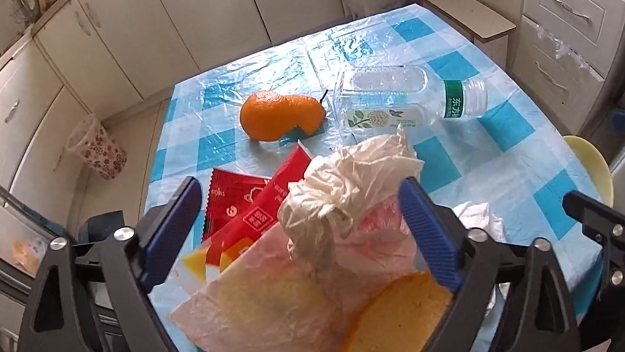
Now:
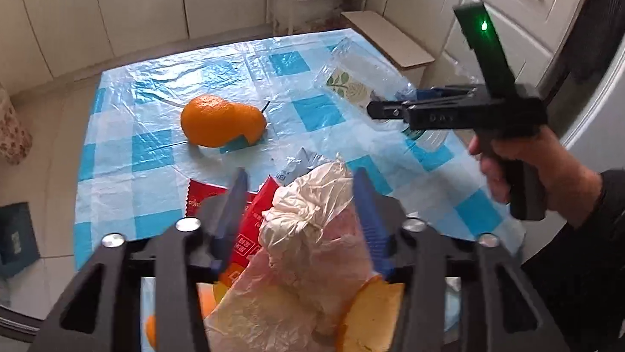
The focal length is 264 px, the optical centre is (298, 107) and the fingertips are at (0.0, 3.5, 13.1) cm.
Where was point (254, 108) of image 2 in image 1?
[310, 99]
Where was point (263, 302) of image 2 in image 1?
[274, 282]
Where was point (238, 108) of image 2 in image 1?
[292, 99]
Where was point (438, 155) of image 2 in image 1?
[516, 130]
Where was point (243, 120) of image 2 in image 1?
[298, 112]
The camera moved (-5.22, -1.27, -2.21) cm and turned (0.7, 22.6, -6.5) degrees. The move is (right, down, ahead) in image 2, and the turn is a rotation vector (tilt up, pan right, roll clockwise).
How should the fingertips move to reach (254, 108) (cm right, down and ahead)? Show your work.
In image 1: (310, 99)
Lens distortion: small
Without the rotation = (310, 99) rotated by (-0.7, -22.6, 6.5) degrees = (203, 97)
Parallax in x = 203 - 254 = -51 px
Pixels from centre = 203 - 298 = -95 px
Depth = (focal length * move right - pixels from centre * move ahead) / parallax = (264 * (-5.22) - (-95) * (-2.21)) / (-51) = (-1378.08 - 209.95) / (-51) = -1588.03 / (-51) = 31.1 cm
Right of the camera = (x - centre x) * depth / focal length = (254 - 298) * 31.1 / 264 = -5.2 cm
Down from the camera = (y - centre y) * depth / focal length = (108 - 107) * 31.1 / 264 = 0.1 cm
Offset = (right, down, depth) - fingertips = (-5.2, 0.1, 31.1) - (0.0, 3.5, 13.1) = (-5.2, -3.4, 18.0) cm
If I closed now, would that point be between the fingertips? no
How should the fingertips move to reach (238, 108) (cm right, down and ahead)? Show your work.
In image 1: (292, 99)
Lens distortion: small
Without the rotation = (292, 99) rotated by (-0.7, -22.6, 6.5) degrees = (182, 95)
Parallax in x = 182 - 238 = -56 px
Pixels from centre = 182 - 298 = -116 px
Depth = (focal length * move right - pixels from centre * move ahead) / parallax = (264 * (-5.22) - (-116) * (-2.21)) / (-56) = (-1378.08 - 256.36) / (-56) = -1634.44 / (-56) = 29.2 cm
Right of the camera = (x - centre x) * depth / focal length = (238 - 298) * 29.2 / 264 = -6.6 cm
Down from the camera = (y - centre y) * depth / focal length = (108 - 107) * 29.2 / 264 = 0.1 cm
Offset = (right, down, depth) - fingertips = (-6.6, 0.1, 29.2) - (0.0, 3.5, 13.1) = (-6.6, -3.4, 16.1) cm
If I closed now, would that point be between the fingertips? no
